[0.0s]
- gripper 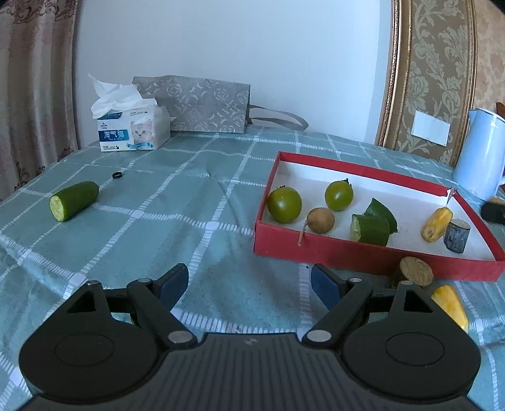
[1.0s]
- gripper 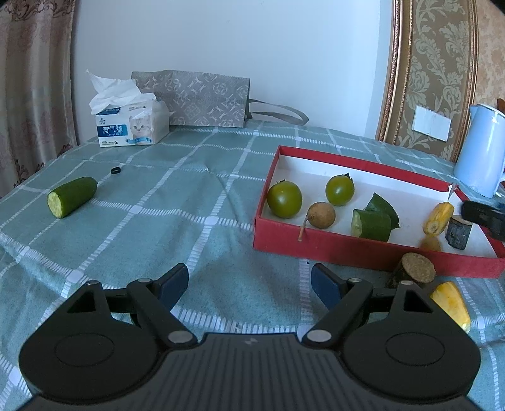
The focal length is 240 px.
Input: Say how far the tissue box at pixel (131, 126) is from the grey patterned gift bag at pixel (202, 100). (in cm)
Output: 17.9 centimetres or so.
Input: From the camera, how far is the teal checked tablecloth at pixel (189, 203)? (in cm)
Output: Roughly 25.3 centimetres.
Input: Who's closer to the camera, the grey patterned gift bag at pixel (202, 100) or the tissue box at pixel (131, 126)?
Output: The tissue box, it seems.
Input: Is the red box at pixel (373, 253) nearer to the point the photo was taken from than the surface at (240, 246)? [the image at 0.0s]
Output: Yes
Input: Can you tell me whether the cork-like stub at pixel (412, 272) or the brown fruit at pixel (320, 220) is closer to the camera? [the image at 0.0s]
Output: The cork-like stub.
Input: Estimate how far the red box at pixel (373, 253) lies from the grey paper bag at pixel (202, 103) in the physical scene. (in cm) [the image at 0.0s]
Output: Somewhere around 47.2 centimetres.
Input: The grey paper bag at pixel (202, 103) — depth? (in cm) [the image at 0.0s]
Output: That's 49.0 centimetres.
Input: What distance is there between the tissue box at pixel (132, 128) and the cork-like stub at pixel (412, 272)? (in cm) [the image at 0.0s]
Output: The distance is about 46.4 centimetres.
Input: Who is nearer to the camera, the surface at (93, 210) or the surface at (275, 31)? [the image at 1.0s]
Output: Pretty sure it's the surface at (93, 210).
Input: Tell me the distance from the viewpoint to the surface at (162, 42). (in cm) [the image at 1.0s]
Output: Close to 65.2 centimetres.
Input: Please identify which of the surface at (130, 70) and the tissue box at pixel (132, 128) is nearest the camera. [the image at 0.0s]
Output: I'd say the tissue box at pixel (132, 128).
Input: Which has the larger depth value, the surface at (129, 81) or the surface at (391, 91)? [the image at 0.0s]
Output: The surface at (129, 81) lies farther out.
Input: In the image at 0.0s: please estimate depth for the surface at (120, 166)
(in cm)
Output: I'd estimate 34.1 centimetres.
